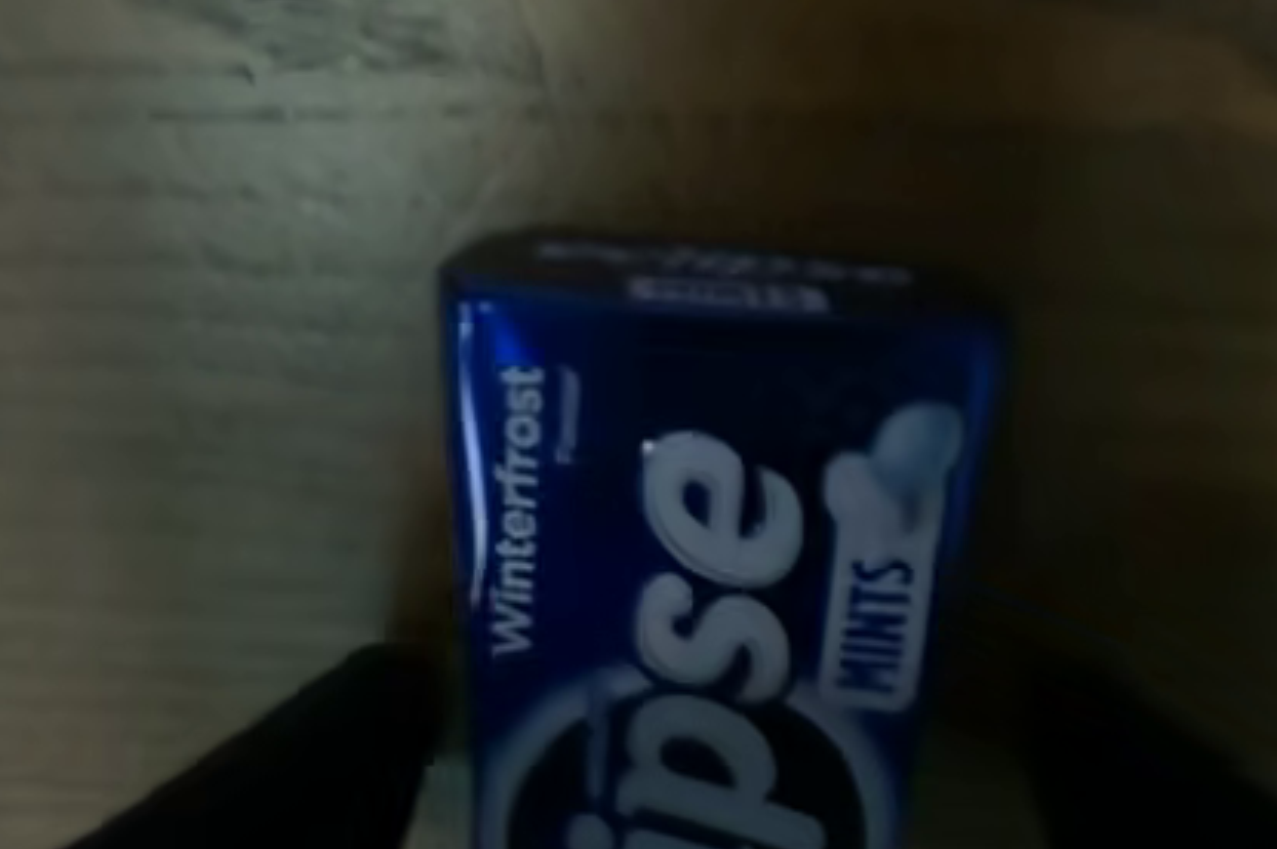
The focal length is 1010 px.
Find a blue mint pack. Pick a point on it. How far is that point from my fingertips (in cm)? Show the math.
Where the fingertips would meet: pixel (739, 654), depth ≈ 9.9 cm
Blue mint pack: pixel (724, 401), depth ≈ 6.5 cm
Ahead = object depth − fingertip depth = 6.5 − 9.9 = -3.4 cm
Right of the fingertips ≈ -0.1 cm
Down from the fingertips ≈ -2.7 cm
Straight-line distance = √(ahead² + right² + down²) = √((-3.4)² + (-0.1)² + (-2.7)²) = 4.3 cm
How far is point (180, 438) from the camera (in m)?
0.089
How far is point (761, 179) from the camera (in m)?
0.085
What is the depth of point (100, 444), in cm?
8.9
